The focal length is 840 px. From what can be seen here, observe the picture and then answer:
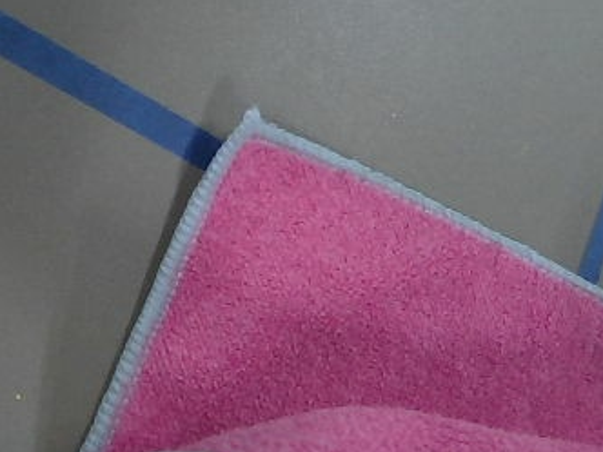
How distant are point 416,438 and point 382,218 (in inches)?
2.74

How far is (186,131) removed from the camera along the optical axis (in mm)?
228

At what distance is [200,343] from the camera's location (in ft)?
0.754

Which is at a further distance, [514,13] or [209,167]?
[514,13]

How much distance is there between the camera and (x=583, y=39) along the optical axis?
296 millimetres

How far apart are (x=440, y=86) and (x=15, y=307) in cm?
14.5

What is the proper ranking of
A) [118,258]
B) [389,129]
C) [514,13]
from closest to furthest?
[118,258]
[389,129]
[514,13]

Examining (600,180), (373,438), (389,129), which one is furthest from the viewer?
(600,180)

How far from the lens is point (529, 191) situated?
0.944ft

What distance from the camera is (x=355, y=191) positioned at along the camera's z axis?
0.252 metres

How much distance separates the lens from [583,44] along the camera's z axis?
0.296 metres

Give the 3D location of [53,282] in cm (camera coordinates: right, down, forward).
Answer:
(-6.4, 1.5, 21.4)

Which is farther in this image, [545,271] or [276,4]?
[545,271]

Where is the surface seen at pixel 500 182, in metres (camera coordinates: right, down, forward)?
(0.065, -0.015, 0.282)

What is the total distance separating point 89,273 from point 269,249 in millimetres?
51

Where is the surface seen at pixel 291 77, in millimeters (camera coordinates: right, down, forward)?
(-3, -43, 243)

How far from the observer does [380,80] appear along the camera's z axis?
0.846 ft

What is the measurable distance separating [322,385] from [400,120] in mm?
83

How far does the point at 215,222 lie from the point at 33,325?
5.5 centimetres

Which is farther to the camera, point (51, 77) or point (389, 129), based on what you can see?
point (389, 129)

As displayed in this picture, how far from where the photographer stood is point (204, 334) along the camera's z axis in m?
0.230

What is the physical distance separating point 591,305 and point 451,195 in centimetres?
6.8

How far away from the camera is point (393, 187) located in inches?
10.20
